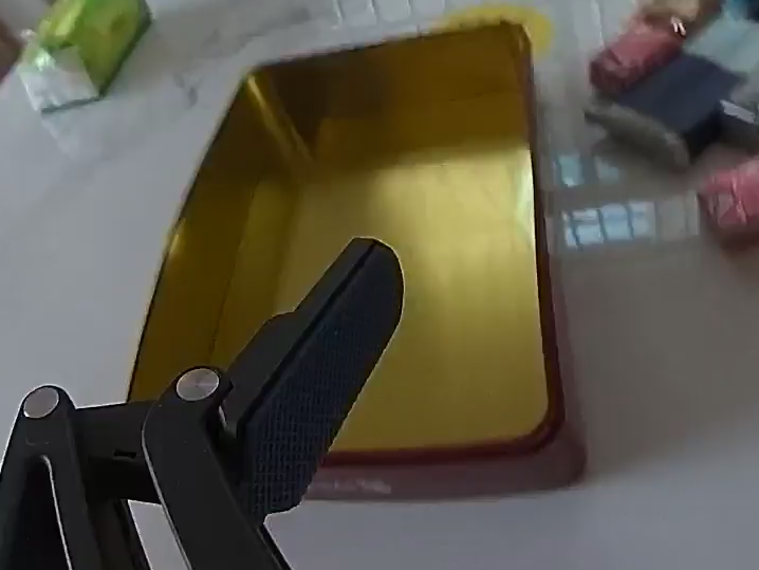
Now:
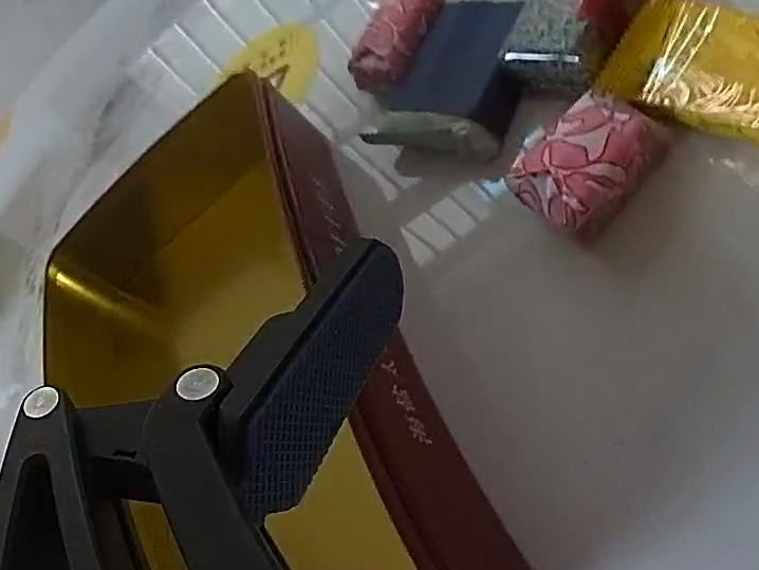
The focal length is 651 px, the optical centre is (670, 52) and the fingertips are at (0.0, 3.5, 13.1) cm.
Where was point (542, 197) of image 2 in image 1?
[721, 205]
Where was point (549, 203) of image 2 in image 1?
[724, 211]
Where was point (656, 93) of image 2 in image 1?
out of view
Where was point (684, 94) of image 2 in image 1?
out of view
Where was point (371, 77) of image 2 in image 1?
[607, 76]
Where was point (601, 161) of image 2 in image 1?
out of view
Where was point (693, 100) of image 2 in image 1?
out of view
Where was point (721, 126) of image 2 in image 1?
out of view
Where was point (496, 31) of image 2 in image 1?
[718, 86]
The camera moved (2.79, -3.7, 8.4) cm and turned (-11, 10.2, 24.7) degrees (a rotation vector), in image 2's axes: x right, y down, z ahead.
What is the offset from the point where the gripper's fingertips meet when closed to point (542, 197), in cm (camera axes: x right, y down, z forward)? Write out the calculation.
Match in image 1: (721, 205)
Lens distortion: small
Without the rotation = (721, 205) rotated by (11, -10.2, -24.7) degrees = (640, 71)
Parallax in y = 71 − 197 = -126 px
Pixels from centre = 71 − 52 = 19 px
Depth = (focal length × move down − pixels from centre × move ahead) / parallax = (651 × (-3.7) − 19 × 8.4) / (-126) = (-2408.7 − 159.6) / (-126) = -2568.3 / (-126) = 20.4 cm
Right of the camera ≈ -4.1 cm
Down from the camera ≈ 4.7 cm
Offset = (right, down, depth) − fingertips = (-4.1, 4.7, 20.4) − (0.0, 3.5, 13.1) = (-4.1, 1.2, 7.3) cm
Between the fingers? no
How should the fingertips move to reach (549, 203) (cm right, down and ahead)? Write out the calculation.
Match in image 1: (724, 211)
Lens distortion: small
Without the rotation = (724, 211) rotated by (11, -10.2, -24.7) degrees = (645, 74)
Parallax in y = 74 − 203 = -129 px
Pixels from centre = 74 − 52 = 22 px
Depth = (focal length × move down − pixels from centre × move ahead) / parallax = (651 × (-3.7) − 22 × 8.4) / (-129) = (-2408.7 − 184.8) / (-129) = -2593.5 / (-129) = 20.1 cm
Right of the camera ≈ -3.9 cm
Down from the camera ≈ 4.8 cm
Offset = (right, down, depth) − fingertips = (-3.9, 4.8, 20.1) − (0.0, 3.5, 13.1) = (-3.9, 1.3, 7.0) cm
Between the fingers? no
